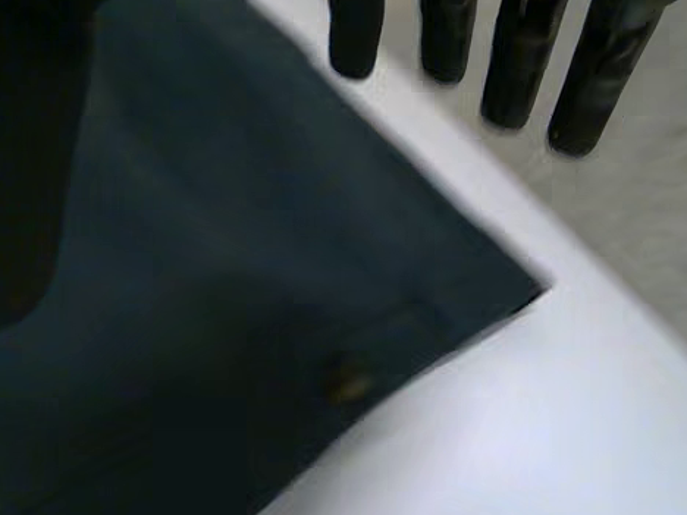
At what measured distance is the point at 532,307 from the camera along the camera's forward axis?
1.471 feet

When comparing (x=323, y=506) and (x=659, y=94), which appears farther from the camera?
(x=659, y=94)

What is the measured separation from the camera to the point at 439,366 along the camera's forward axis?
1.042 ft

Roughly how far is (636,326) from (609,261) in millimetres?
102

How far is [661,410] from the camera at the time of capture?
1.442 ft

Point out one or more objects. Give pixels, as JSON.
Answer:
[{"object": "button", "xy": [348, 383]}]

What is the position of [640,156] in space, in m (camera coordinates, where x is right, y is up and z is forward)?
(0.308, 0.105, 0.604)

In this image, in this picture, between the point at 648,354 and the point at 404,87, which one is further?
the point at 404,87

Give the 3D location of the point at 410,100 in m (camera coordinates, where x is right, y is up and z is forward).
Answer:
(0.081, 0.191, 0.711)

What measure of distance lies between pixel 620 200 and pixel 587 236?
0.05 meters

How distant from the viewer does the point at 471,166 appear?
2.133ft

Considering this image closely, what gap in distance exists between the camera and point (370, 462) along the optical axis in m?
0.24

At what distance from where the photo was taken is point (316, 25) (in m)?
0.74

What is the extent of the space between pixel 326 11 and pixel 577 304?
0.54 meters

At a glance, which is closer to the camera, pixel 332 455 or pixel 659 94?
pixel 332 455

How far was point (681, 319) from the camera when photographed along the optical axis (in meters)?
0.59

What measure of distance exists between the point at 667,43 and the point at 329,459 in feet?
1.84

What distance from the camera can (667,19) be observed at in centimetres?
58.0
